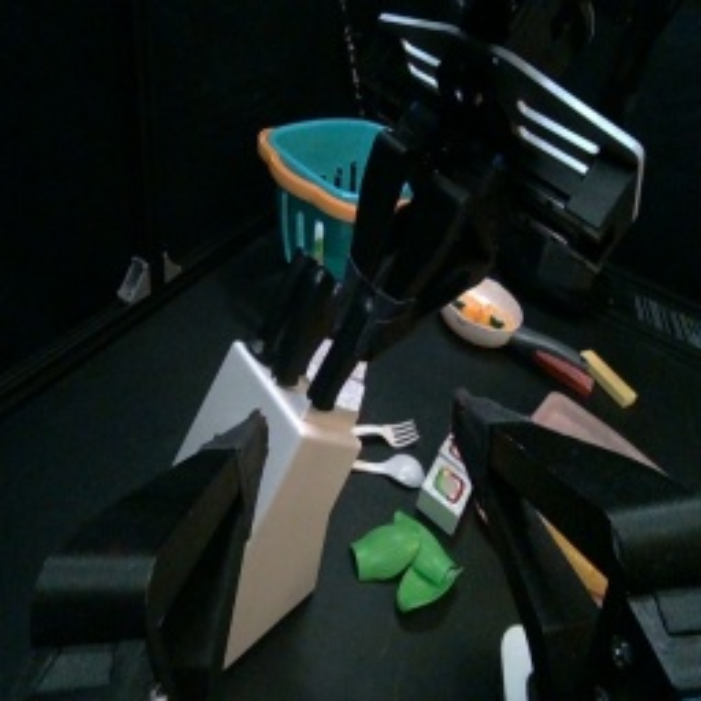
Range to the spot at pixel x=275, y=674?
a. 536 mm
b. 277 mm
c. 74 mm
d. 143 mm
b
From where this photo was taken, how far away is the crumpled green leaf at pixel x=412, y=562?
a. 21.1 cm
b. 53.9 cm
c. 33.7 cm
c
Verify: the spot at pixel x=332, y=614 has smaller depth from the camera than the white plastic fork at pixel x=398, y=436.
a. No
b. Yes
b
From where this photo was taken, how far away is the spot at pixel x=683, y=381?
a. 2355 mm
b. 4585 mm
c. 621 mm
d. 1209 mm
c
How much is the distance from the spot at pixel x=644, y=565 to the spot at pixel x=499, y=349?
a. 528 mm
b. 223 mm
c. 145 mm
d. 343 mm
a
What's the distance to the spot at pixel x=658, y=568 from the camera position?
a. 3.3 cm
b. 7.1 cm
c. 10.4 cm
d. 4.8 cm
b
